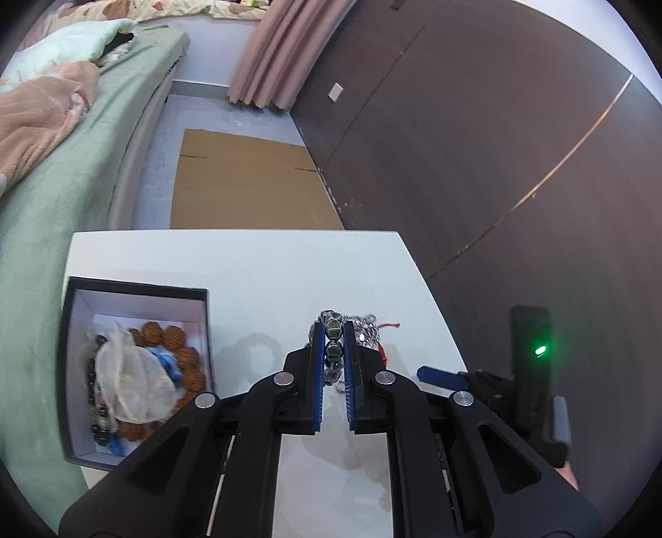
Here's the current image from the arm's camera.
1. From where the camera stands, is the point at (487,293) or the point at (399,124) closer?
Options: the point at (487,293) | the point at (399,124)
the point at (487,293)
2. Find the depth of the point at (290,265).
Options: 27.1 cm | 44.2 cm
27.1 cm
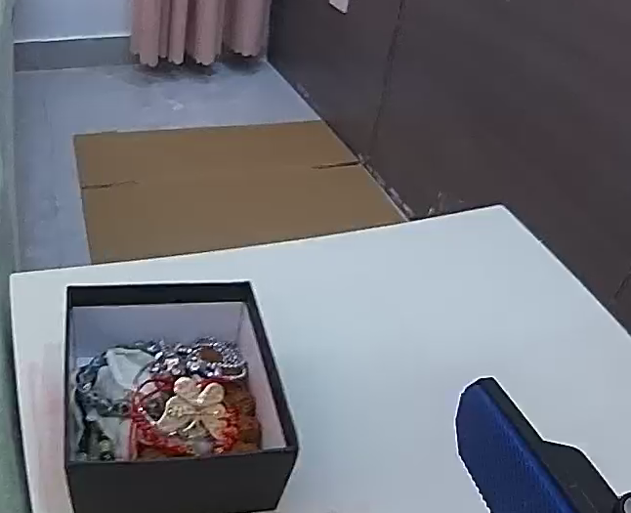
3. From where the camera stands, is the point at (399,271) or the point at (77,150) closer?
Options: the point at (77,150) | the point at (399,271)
the point at (399,271)
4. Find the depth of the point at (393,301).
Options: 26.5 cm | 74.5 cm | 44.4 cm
44.4 cm
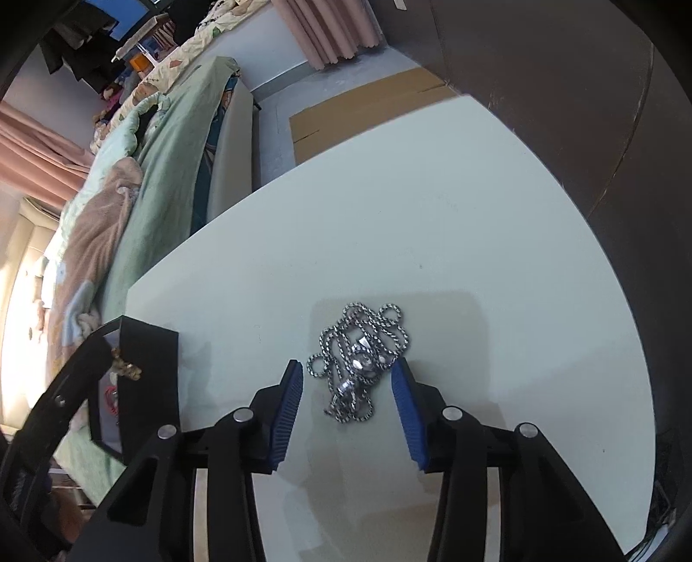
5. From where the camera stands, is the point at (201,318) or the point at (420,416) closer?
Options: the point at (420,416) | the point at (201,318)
the point at (420,416)
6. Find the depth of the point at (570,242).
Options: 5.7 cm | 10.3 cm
10.3 cm
